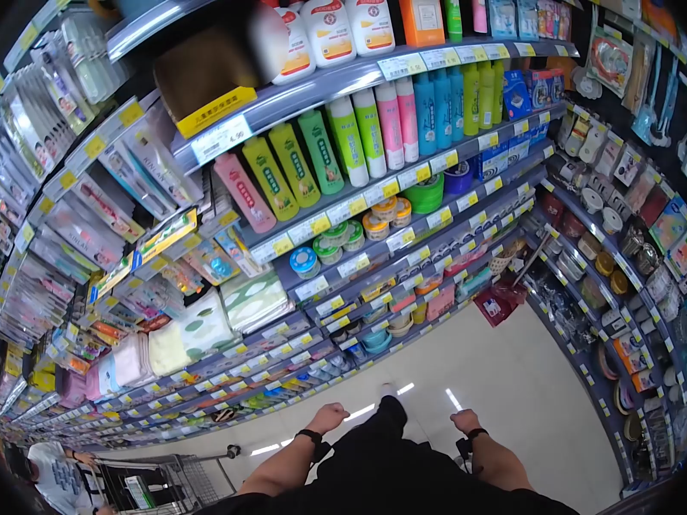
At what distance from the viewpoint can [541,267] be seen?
1.443 metres

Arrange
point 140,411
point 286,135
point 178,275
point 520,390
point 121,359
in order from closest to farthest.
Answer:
point 286,135
point 178,275
point 121,359
point 140,411
point 520,390

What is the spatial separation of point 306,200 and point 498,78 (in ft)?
1.846

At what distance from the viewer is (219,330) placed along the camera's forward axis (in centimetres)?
69.2

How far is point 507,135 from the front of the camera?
614 mm

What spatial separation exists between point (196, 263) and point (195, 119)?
0.400m

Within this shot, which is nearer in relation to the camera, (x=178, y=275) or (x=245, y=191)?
(x=245, y=191)

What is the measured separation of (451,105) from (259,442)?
84.54 inches

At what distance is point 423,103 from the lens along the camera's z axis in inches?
17.14

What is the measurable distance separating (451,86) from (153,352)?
1.175 m

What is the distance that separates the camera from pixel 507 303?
1550 millimetres

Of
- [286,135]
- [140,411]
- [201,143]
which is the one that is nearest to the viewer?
[201,143]

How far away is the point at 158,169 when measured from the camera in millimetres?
373

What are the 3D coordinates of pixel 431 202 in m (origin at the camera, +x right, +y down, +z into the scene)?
(0.245, -0.153, 0.694)

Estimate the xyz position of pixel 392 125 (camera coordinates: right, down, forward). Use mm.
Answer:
(92, -246, 444)

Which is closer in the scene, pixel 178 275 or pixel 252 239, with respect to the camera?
pixel 252 239

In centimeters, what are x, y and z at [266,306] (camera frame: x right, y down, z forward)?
(-21.4, 13.8, 70.6)

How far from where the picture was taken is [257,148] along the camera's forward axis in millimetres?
389

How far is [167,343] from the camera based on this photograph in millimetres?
722

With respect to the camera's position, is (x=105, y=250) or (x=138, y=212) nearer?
(x=105, y=250)

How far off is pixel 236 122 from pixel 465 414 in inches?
34.71

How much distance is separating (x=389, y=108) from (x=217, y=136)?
0.299 metres

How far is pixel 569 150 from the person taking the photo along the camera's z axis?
884mm
